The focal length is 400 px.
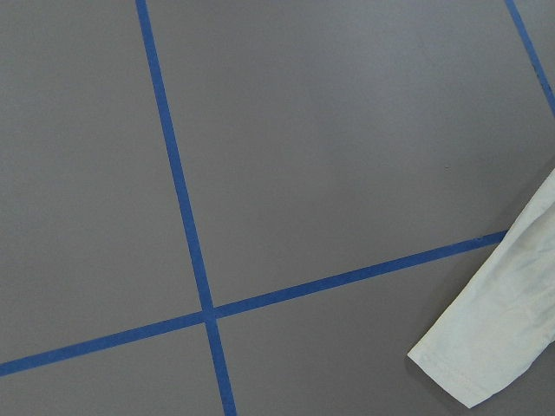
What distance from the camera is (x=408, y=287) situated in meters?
0.372

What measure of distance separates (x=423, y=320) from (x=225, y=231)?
19.7 centimetres

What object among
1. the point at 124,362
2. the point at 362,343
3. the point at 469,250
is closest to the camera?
the point at 124,362

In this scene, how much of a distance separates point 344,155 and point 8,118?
0.316m

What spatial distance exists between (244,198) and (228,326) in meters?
0.115

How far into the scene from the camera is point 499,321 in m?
0.367

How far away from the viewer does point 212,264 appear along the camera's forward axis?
35.9 centimetres

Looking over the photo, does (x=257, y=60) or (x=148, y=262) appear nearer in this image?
(x=148, y=262)

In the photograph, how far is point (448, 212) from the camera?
391 millimetres

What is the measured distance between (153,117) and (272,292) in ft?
0.652

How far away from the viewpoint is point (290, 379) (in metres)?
0.345

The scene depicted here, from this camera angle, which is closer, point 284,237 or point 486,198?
point 284,237

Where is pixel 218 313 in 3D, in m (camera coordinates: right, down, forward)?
(-0.051, 0.090, 0.351)

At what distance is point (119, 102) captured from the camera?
15.09 inches

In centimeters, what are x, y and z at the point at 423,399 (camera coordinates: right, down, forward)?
(12.8, 16.6, 35.3)

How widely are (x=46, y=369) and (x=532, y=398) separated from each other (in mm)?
423

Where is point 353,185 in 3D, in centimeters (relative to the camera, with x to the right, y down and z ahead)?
(7.3, -2.4, 38.8)

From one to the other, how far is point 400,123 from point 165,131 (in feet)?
0.760

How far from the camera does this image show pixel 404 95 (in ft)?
1.360

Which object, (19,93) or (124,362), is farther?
(19,93)

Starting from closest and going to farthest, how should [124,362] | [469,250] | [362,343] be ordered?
[124,362]
[362,343]
[469,250]

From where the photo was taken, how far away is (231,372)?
0.342 meters

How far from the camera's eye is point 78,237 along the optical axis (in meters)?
0.354
